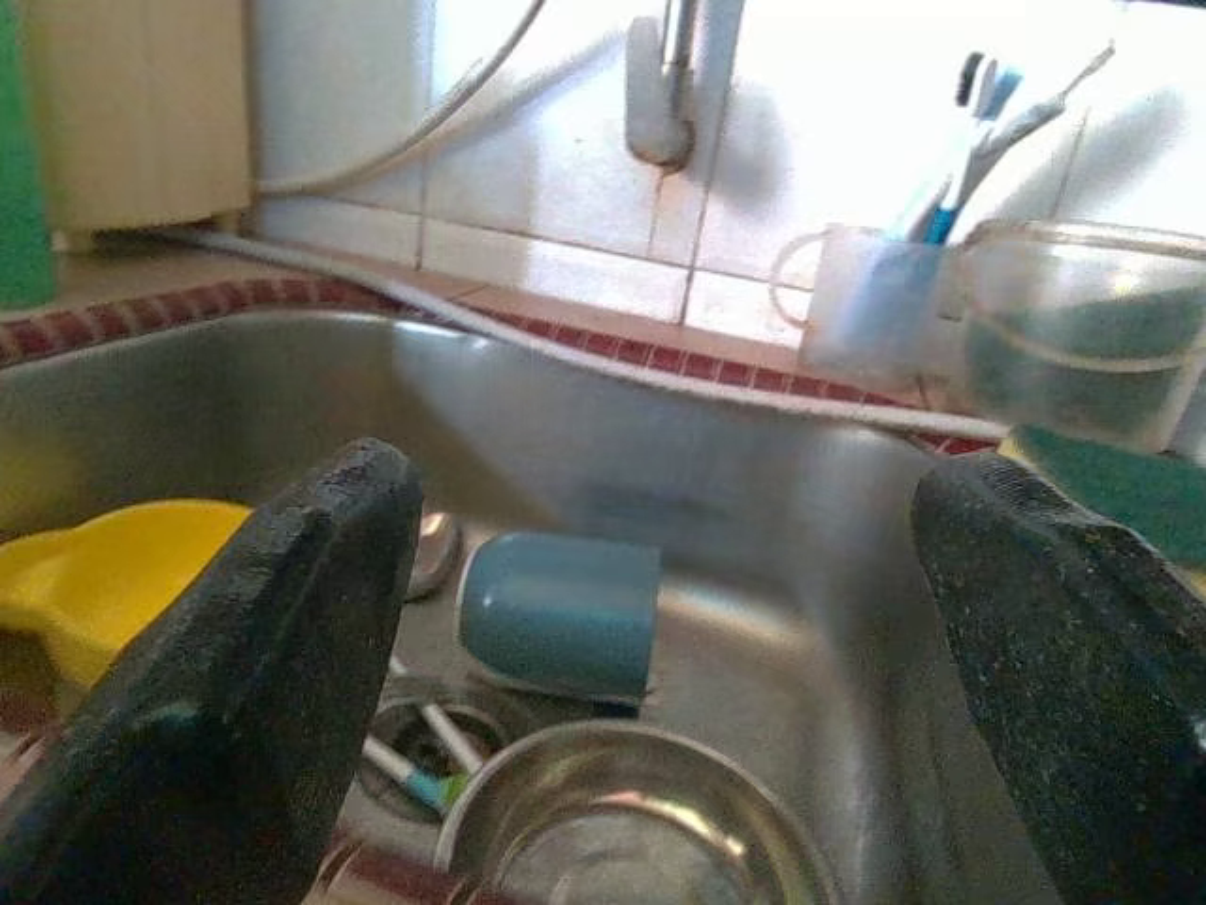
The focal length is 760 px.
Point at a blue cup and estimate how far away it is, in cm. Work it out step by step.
Location: (558, 611)
Opposite edges: (458, 600), (654, 627)
Span in pixels = sqrt((654 - 458)^2 + (627 - 600)^2) = 198 px
True span: about 9.3 cm
Distance from the camera = focal length * true span / span in pixels = 760 * 9.3 / 198 = 35.7 cm
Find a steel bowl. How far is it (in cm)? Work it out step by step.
Location: (592, 811)
Opposite edges: (451, 812), (784, 812)
Span in pixels = 784 - 451 = 333 px
True span: about 13.2 cm
Distance from the camera = focal length * true span / span in pixels = 760 * 13.2 / 333 = 30.1 cm
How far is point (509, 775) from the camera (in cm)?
30.1
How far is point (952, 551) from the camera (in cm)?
9.3
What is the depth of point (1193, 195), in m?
0.395
